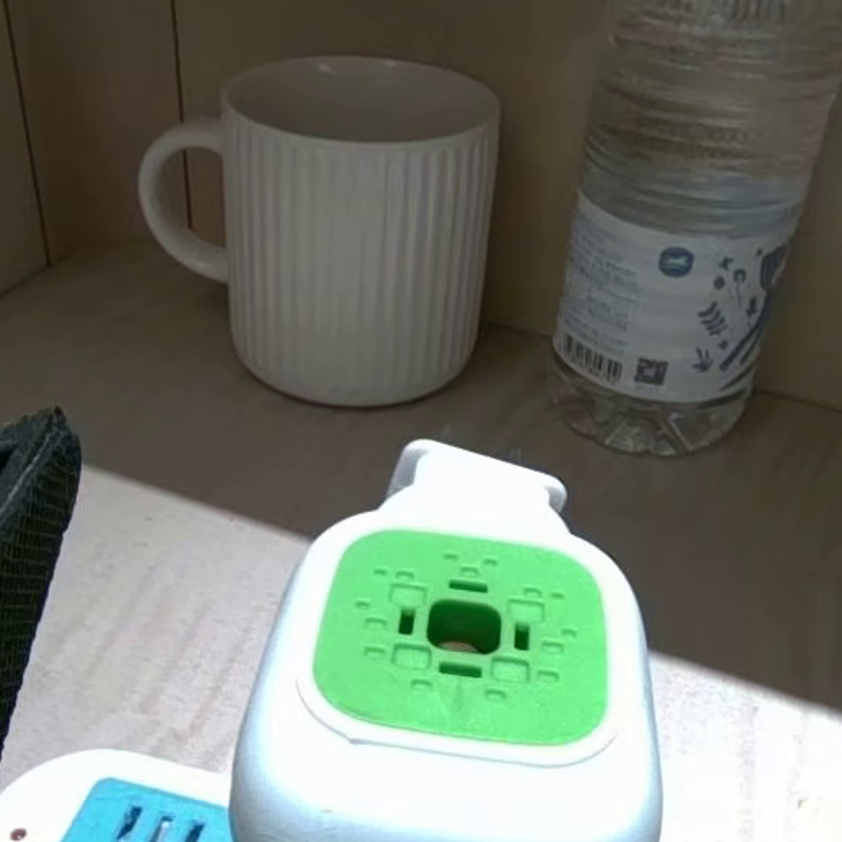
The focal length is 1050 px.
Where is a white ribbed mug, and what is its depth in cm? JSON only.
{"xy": [329, 286], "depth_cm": 33.8}
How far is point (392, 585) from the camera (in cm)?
13.0
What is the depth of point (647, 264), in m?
0.312
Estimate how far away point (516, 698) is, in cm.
11.6
